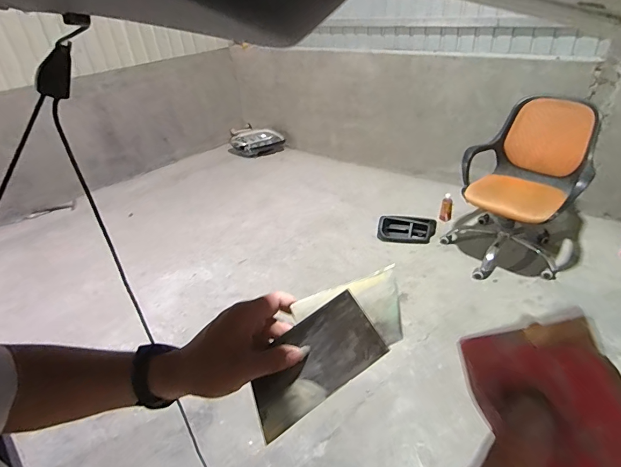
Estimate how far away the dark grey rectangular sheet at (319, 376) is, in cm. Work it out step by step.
Edges: (256, 404), (368, 318)
True size ≈ 13.8 cm
Apparent size = √((368 - 256)² + (404 - 318)²) = 141 px
Focal length ≈ 390 px
Distance = focal length × true size / apparent size = 390 × 13.8 / 141 = 38.2 cm
